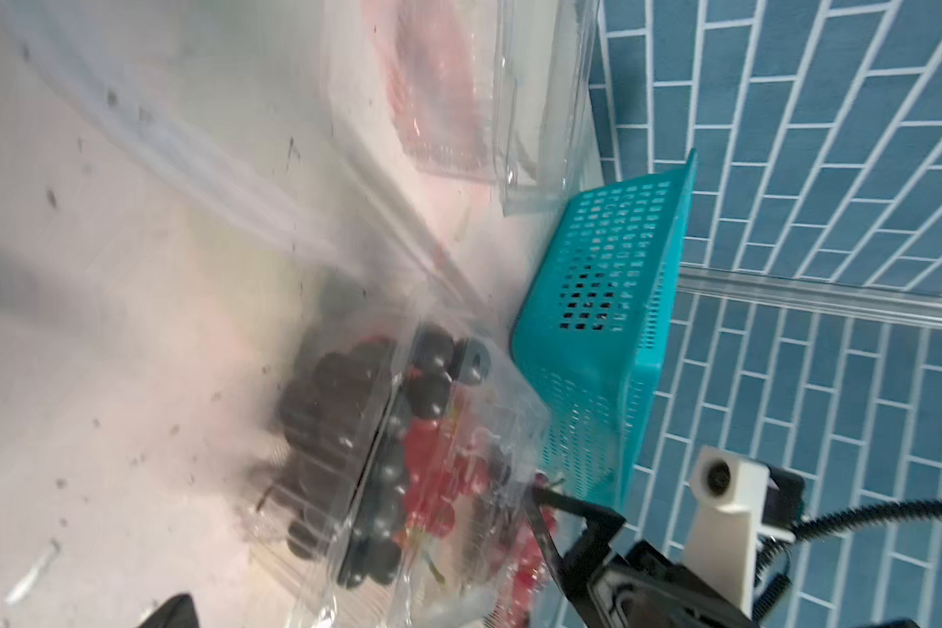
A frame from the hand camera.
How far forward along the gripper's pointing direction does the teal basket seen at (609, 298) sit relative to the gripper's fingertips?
28.1 cm forward.
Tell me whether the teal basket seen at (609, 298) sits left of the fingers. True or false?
false
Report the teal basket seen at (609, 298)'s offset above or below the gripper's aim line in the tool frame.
5.3 cm down.
